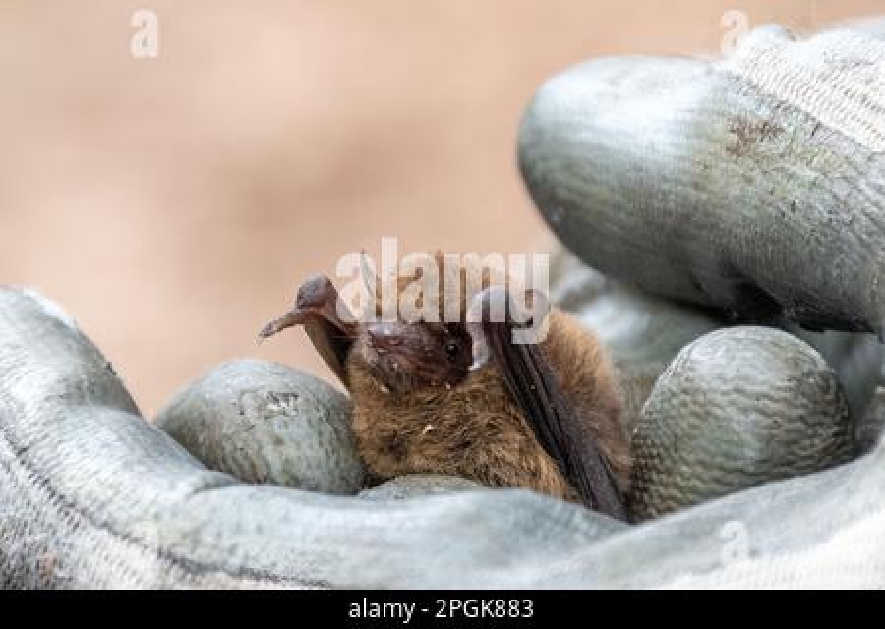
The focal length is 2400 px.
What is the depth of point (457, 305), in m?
0.284
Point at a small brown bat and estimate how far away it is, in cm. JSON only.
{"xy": [476, 396], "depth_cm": 28.8}
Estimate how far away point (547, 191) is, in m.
0.328
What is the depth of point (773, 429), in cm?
26.0
